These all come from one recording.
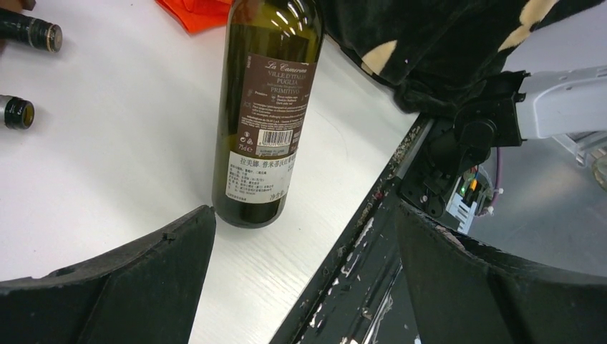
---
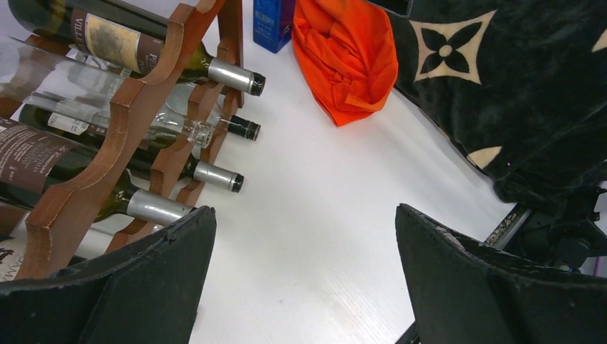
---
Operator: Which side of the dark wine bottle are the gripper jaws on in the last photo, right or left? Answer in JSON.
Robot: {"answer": "right"}
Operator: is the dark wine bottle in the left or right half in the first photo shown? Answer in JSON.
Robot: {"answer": "left"}
